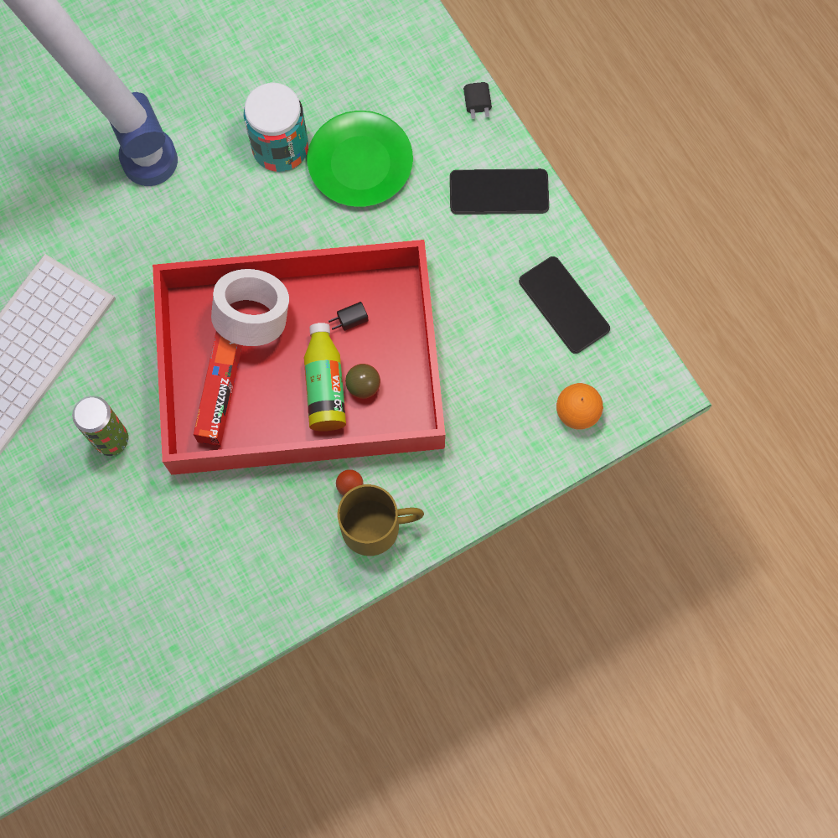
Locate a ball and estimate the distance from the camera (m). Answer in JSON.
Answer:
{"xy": [363, 380], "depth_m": 2.078}

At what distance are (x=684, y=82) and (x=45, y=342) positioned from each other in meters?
1.534

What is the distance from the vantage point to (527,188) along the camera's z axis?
2.211m

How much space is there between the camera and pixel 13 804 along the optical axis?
1.964 m

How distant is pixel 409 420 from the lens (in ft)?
6.932

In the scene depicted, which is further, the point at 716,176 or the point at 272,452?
the point at 716,176

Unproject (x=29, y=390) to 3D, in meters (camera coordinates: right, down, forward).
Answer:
(-0.572, -0.041, 2.113)

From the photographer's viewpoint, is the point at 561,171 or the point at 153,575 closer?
the point at 153,575

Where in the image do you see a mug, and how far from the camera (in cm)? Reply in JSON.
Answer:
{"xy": [372, 519], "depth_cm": 207.0}

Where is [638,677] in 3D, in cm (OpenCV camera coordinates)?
(40.8, 47.9, 266.6)

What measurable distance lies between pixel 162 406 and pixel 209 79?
1.867ft

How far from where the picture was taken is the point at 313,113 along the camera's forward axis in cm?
225.8

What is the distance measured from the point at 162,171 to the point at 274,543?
0.600 metres

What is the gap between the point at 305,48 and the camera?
2291mm

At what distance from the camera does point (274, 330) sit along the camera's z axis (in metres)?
2.078

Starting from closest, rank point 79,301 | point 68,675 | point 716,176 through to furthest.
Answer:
point 68,675
point 79,301
point 716,176

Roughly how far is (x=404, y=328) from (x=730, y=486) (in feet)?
2.995

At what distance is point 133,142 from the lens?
2093 mm

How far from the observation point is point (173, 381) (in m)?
2.131
